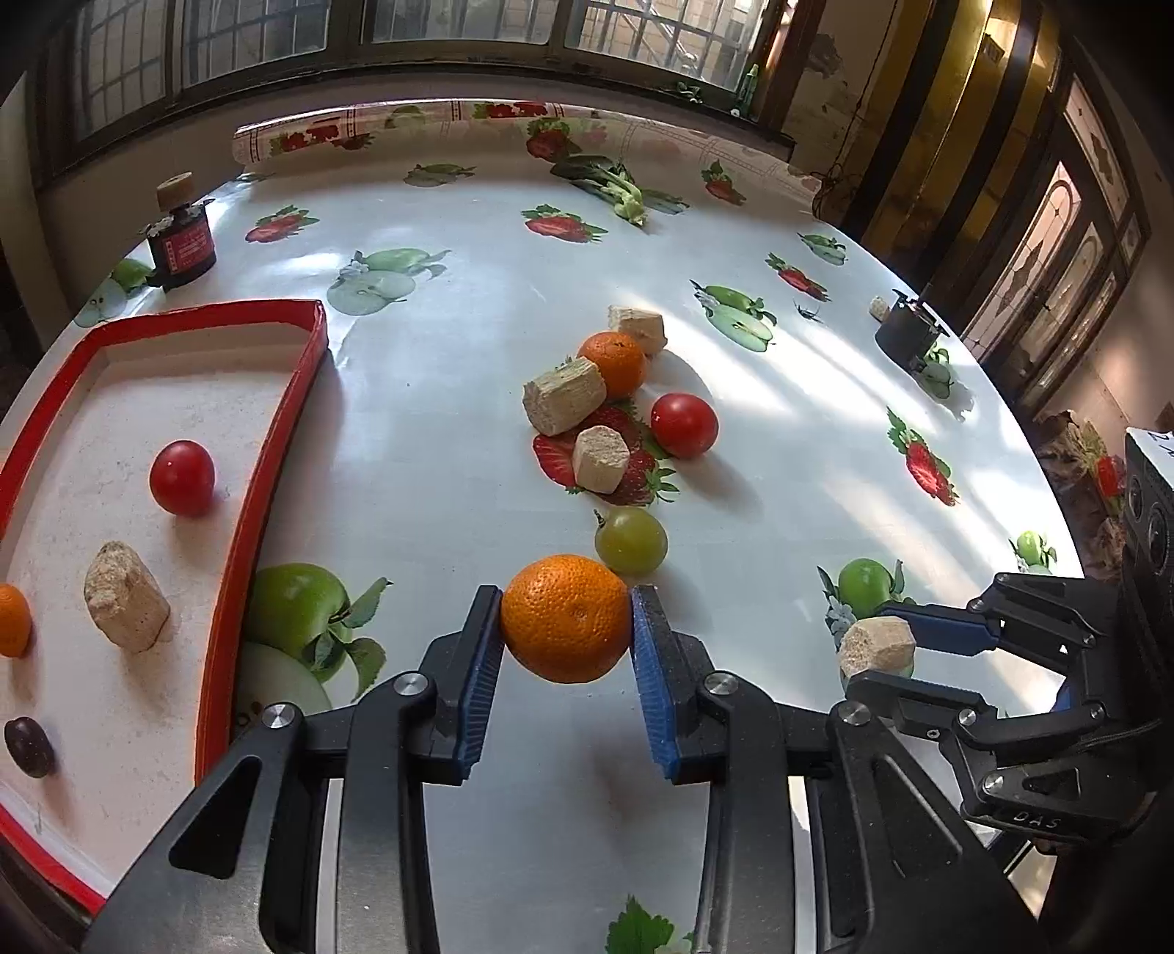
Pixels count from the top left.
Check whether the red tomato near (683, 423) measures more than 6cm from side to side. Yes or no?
no
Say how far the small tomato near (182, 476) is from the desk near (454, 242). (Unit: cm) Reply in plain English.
The segment joining the small tomato near (182, 476) and the desk near (454, 242) has a length of 26.7cm.
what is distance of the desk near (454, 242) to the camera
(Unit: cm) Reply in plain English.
The depth of the desk near (454, 242) is 31.4cm.
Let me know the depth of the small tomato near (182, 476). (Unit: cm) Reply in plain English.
Measured from the camera, the small tomato near (182, 476) is 13.4cm away.
